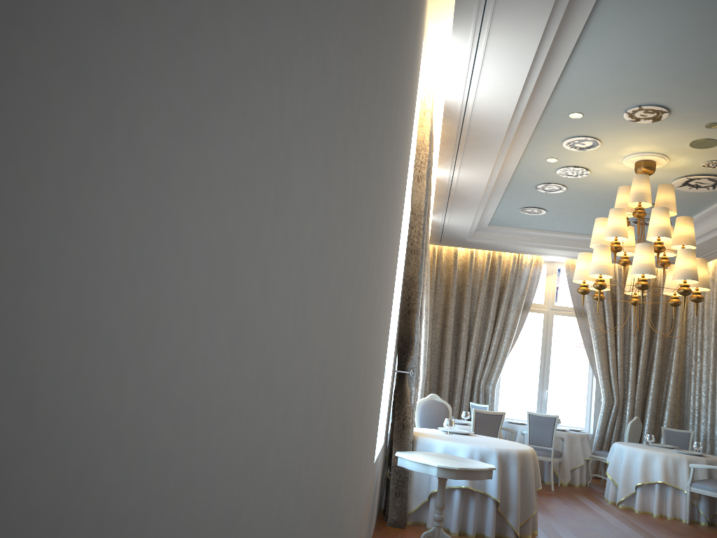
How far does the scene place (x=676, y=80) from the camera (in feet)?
18.4

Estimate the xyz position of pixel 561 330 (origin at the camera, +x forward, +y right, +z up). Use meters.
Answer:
(18.67, 6.12, -1.84)

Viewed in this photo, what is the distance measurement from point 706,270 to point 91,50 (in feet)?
25.5

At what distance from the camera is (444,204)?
9539mm

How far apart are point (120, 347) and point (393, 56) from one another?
221cm

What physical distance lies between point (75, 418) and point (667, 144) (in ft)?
25.2

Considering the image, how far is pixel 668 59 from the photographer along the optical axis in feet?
17.3

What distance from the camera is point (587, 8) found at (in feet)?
15.3

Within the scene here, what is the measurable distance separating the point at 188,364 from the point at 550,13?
461 cm

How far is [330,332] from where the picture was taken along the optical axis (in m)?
1.53

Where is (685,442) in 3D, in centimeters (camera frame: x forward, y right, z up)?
(1019, 536, -284)

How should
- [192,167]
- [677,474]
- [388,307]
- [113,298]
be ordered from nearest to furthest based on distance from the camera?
[113,298] < [192,167] < [388,307] < [677,474]

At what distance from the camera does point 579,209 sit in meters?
9.82

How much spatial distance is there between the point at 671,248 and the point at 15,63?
8.11m

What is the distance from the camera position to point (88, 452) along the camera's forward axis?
0.43 metres

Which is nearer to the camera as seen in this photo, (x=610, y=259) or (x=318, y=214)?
(x=318, y=214)

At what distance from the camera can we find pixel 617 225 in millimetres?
7025

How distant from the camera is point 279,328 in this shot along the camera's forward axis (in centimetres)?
98

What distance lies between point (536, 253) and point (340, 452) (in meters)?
10.6

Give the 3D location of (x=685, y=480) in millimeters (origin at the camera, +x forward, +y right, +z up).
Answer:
(8100, 4270, -2754)

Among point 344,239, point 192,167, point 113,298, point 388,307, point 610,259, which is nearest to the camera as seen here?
point 113,298

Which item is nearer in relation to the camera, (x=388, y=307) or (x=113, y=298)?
(x=113, y=298)
